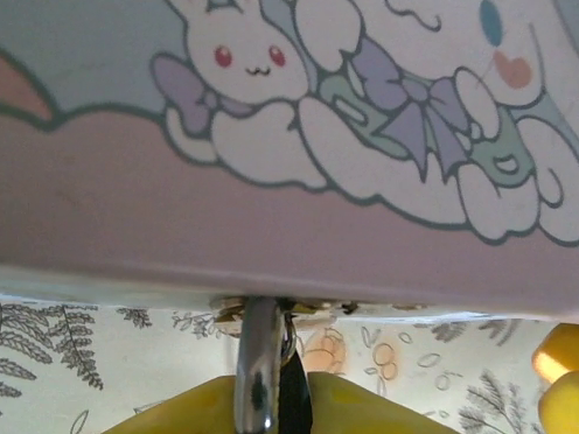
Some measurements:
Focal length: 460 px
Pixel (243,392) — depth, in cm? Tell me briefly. Maybe 6 centimetres.
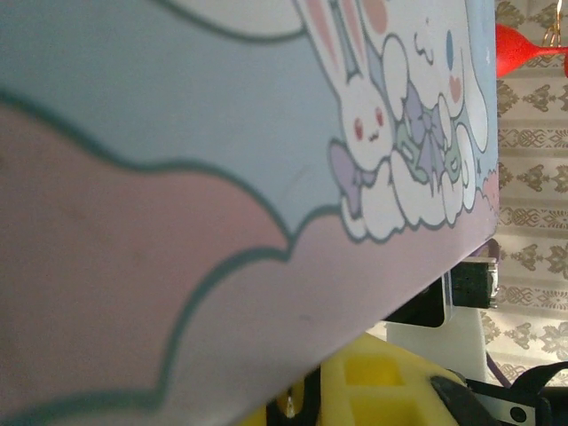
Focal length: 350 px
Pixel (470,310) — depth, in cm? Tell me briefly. Maybe 18 centimetres.
